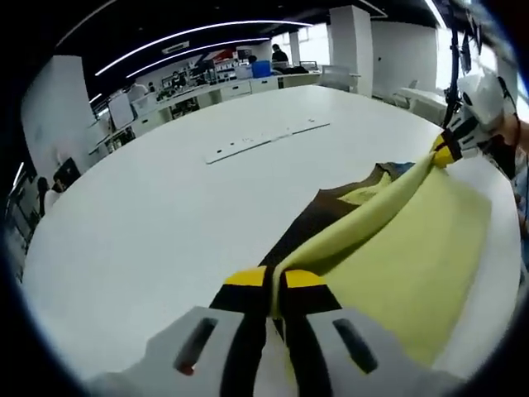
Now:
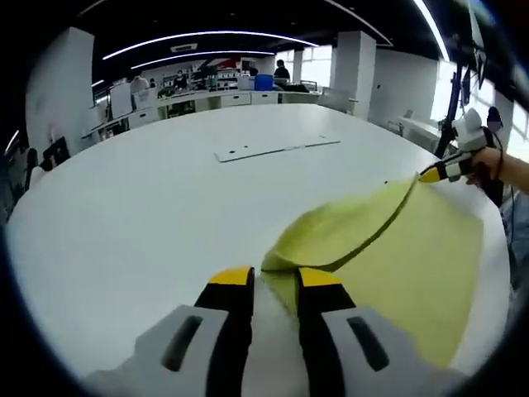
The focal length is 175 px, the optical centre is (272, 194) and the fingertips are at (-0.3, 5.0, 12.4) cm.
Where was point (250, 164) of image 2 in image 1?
[237, 161]
